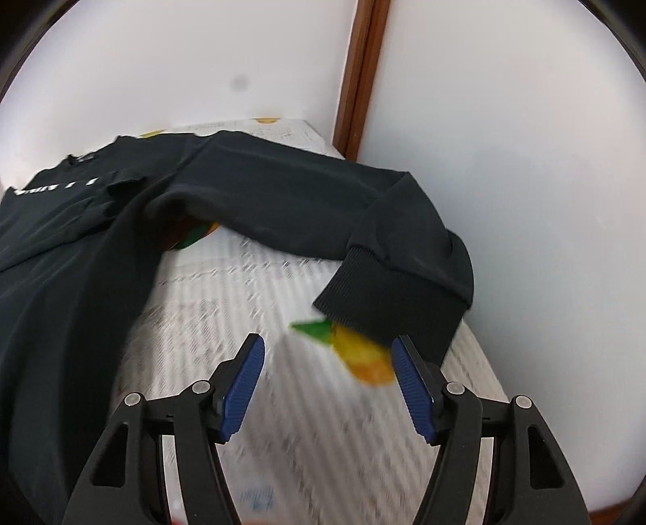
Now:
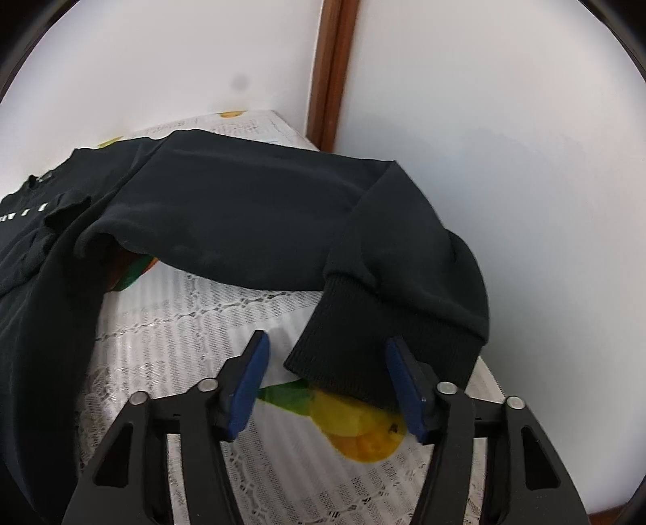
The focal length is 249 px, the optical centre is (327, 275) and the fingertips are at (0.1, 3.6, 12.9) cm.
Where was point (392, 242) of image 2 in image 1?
[397, 227]
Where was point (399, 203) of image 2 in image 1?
[405, 201]
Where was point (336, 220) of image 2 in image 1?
[357, 211]
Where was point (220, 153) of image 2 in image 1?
[261, 153]
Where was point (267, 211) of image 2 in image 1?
[305, 200]
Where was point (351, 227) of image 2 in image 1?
[367, 214]
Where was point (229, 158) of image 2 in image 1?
[272, 158]
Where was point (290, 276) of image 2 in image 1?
[321, 248]
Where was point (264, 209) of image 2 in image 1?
[302, 199]
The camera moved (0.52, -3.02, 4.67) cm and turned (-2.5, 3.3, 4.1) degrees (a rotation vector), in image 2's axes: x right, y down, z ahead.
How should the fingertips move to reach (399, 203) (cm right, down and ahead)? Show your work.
Same point in image 1: (405, 201)
Lens distortion: too large to triangulate
Depth by eye ≈ 16.1 cm
Right of the camera ≈ 4.9 cm
Down from the camera ≈ -4.9 cm
From the fingertips = (right, down, depth) - fingertips = (4.9, -4.9, 16.1) - (0.1, 3.6, 12.9) = (4.8, -8.5, 3.2) cm
Between the fingers? no
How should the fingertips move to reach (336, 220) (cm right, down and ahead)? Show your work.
Same point in image 1: (357, 211)
Lens distortion: small
Without the rotation = (357, 211) rotated by (2.5, -3.3, -4.1) degrees = (338, 198)
Shift in y = 198 - 220 = -22 px
Pixels from centre = 198 - 275 = -77 px
Depth = (focal length · move down - pixels from centre · move ahead) / shift = (249 · (-3.02) - (-77) · 4.67) / (-22) = (-751.98 - (-359.59)) / (-22) = -392.39 / (-22) = 17.8 cm
Right of the camera = (x - centre x) · depth / focal length = (336 - 327) · 17.8 / 249 = 0.6 cm
Down from the camera = (y - centre y) · depth / focal length = (220 - 275) · 17.8 / 249 = -3.9 cm
From the fingertips = (right, down, depth) - fingertips = (0.6, -3.9, 17.8) - (0.1, 3.6, 12.9) = (0.5, -7.5, 4.9) cm
Between the fingers? no
